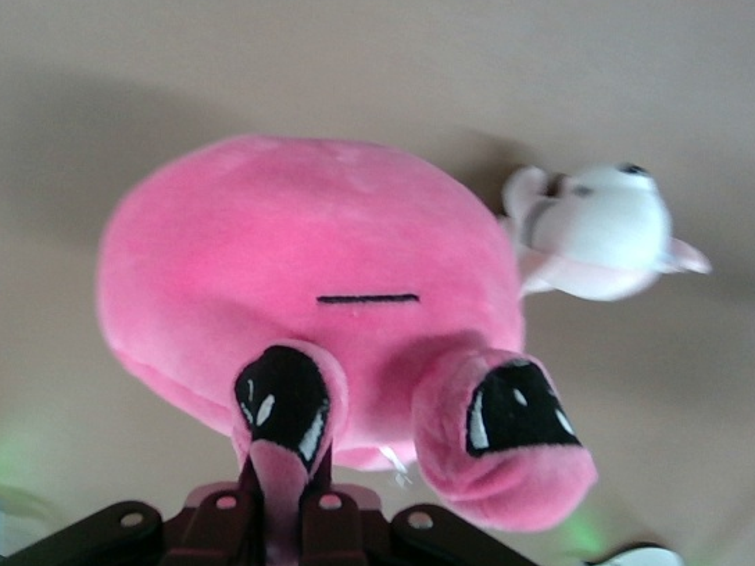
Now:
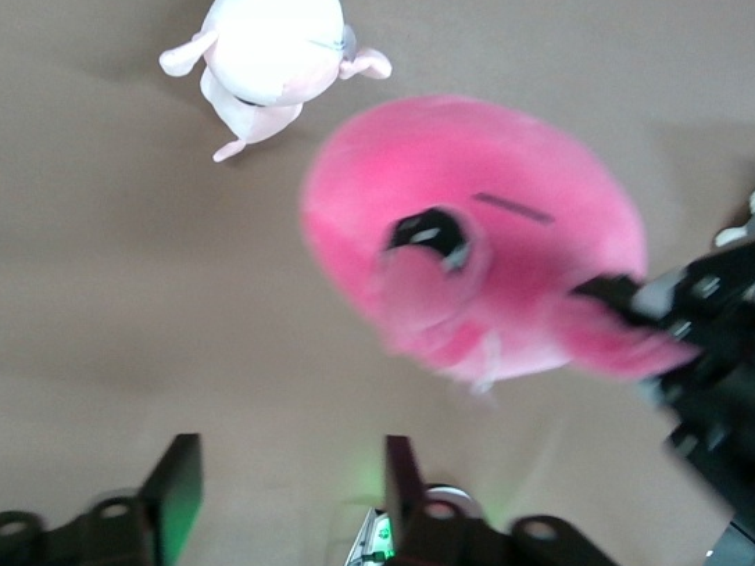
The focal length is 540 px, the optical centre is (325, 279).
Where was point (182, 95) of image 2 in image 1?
hidden
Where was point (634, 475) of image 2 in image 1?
out of view
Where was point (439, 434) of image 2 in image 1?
[653, 502]
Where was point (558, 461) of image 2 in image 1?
out of view
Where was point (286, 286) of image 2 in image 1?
hidden
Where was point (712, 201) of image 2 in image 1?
out of view
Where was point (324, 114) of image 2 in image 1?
hidden
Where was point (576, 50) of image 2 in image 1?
out of view
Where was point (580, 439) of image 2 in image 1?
out of view
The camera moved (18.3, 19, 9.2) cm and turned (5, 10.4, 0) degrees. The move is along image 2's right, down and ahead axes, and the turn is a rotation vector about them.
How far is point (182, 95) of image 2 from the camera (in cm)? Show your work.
Match in image 1: hidden, so can't triangulate
Depth by eye ~ 50.7 cm
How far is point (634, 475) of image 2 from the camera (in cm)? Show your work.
Match in image 1: out of view, so can't triangulate
Depth by eye ~ 90.1 cm
